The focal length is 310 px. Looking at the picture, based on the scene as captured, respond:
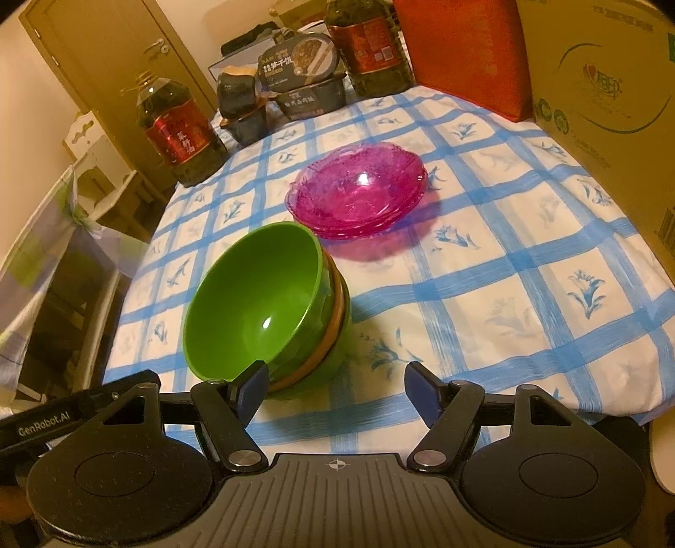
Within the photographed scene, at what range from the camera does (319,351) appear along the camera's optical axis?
0.230 m

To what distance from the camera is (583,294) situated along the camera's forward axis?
25.0 cm

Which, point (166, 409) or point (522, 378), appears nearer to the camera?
point (166, 409)

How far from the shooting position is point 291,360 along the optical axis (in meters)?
0.217

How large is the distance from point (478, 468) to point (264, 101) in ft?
2.792

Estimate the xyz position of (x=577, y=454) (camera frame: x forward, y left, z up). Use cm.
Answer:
(4.8, -5.4, -3.6)

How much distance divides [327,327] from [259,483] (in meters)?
0.183

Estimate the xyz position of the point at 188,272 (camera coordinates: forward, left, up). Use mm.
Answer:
(508, 257, 34)

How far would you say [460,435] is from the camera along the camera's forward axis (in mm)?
65

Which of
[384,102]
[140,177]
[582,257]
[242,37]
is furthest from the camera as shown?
[140,177]

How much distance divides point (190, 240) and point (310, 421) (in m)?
0.442

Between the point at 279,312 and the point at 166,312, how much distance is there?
272 mm

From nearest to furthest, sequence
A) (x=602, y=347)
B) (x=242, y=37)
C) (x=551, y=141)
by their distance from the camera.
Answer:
(x=602, y=347) < (x=551, y=141) < (x=242, y=37)

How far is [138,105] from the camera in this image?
1.850 feet

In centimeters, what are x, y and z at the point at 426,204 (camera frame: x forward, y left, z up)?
(39.4, -12.0, 11.5)

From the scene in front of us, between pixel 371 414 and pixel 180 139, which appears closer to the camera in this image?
pixel 371 414

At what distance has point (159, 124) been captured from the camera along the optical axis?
591mm

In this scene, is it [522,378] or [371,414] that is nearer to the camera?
[522,378]

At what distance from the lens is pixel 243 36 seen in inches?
51.13

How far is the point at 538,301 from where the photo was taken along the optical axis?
0.268 meters

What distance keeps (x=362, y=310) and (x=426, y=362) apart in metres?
0.094

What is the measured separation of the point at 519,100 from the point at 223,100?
0.634 meters

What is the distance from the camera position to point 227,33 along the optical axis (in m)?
1.322
